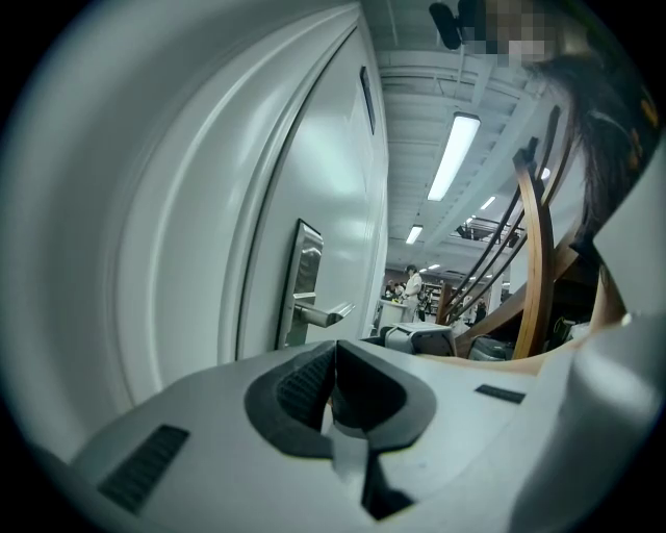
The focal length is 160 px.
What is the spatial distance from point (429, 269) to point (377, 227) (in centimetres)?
384.7

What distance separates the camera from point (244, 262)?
0.135 metres

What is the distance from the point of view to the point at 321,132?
212 millimetres

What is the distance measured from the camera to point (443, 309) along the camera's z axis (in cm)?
235.1

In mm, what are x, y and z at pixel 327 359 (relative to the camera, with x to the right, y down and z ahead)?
(-5, 62, 93)

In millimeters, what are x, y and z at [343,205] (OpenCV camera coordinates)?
(22, -146, 371)

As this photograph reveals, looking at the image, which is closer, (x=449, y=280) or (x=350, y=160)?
(x=350, y=160)

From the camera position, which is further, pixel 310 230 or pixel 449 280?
pixel 449 280

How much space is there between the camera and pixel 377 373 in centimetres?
6.8

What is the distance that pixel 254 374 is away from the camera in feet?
0.198

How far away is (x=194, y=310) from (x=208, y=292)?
0.058 feet

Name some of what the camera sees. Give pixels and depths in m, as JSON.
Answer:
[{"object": "lock plate", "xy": [305, 272], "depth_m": 0.222}]

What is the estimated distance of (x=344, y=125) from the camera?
0.290m

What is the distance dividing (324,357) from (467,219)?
10.016 ft

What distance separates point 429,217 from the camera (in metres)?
2.817

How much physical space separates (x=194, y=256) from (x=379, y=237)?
3.536 feet

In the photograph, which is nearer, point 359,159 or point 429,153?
point 359,159

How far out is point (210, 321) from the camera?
0.330ft
